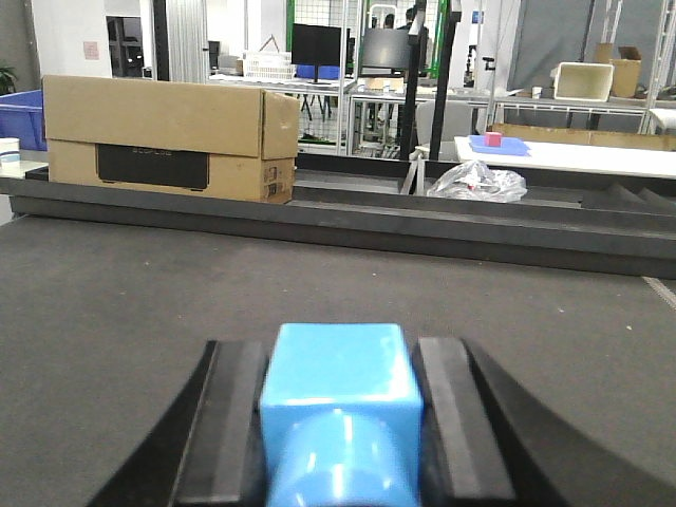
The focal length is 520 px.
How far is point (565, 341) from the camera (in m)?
0.73
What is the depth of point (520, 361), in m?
0.68
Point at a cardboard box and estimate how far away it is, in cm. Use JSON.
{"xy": [155, 136], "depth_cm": 102.9}
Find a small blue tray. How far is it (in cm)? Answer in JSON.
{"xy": [514, 147], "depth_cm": 216.3}
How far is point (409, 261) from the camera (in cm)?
96.2
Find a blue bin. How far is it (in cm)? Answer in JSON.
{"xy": [22, 118], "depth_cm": 164.7}
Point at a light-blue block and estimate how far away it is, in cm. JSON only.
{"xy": [341, 400], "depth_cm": 9.0}
